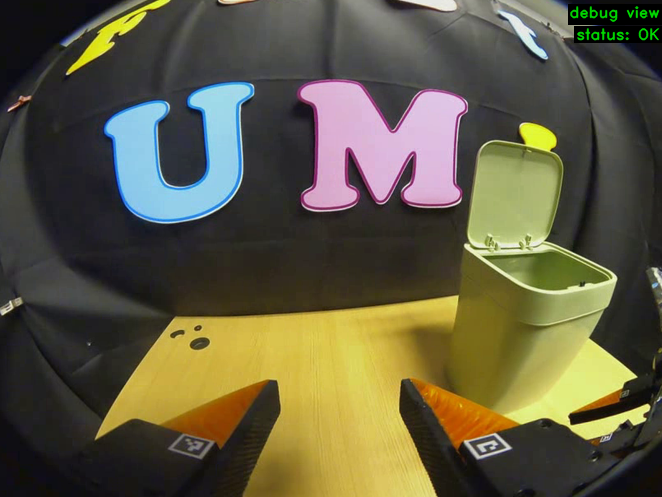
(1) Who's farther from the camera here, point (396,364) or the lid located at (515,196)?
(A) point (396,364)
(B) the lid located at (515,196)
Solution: A
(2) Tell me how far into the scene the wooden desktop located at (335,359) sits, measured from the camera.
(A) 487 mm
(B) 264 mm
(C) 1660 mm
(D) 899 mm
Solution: A
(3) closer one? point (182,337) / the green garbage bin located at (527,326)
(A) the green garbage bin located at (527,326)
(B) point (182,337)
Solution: A
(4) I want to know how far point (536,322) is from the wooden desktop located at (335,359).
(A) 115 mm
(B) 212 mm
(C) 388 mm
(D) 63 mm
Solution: C
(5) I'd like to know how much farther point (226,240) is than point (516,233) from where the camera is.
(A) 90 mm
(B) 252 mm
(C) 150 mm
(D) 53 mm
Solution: C
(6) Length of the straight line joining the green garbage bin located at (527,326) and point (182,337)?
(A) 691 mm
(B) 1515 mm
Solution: A
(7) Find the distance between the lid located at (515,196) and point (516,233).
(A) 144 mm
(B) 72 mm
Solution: B
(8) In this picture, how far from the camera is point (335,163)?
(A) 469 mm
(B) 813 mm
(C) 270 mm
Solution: A
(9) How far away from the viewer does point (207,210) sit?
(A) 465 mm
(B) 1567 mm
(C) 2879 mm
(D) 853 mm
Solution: A
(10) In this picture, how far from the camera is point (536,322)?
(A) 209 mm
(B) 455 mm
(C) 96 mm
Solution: A
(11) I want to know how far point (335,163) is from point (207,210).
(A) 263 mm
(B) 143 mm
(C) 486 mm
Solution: A
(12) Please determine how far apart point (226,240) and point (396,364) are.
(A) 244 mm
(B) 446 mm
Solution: B
